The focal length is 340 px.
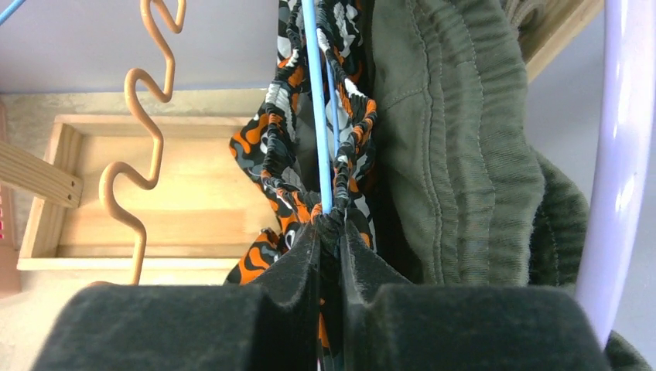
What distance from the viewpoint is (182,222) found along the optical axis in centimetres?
53.1

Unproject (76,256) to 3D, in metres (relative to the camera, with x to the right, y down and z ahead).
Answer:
(-0.392, 0.099, 0.504)

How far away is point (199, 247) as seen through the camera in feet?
1.707

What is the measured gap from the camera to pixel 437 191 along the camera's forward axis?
0.470 feet

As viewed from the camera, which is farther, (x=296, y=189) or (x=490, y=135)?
(x=296, y=189)

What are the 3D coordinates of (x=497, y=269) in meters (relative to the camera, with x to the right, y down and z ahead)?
(0.050, 0.024, 0.103)

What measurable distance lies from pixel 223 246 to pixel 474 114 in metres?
0.468

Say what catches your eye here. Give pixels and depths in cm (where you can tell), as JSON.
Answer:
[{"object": "wavy orange hanger", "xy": [139, 178]}, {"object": "thin blue hanger", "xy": [317, 116]}, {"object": "camouflage shorts", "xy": [282, 154], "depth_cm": 16.9}]

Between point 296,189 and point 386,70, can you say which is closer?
point 296,189

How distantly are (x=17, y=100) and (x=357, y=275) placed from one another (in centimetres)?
75.6

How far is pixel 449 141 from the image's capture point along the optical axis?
140 mm

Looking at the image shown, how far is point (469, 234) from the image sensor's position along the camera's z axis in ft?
0.392

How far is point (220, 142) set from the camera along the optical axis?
0.569m

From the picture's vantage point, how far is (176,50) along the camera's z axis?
0.495 meters

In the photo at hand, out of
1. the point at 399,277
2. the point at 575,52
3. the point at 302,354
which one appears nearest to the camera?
the point at 302,354

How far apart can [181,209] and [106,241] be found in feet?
0.392

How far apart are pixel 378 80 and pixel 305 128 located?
51 mm

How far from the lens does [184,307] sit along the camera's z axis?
33 millimetres
